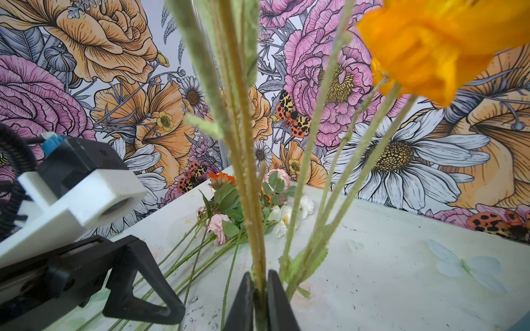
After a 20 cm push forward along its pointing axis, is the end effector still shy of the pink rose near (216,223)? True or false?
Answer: True.
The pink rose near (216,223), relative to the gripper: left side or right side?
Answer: left
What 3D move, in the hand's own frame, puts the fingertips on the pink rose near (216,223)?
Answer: Left 10.5 cm, down 22.4 cm and forward 30.5 cm.
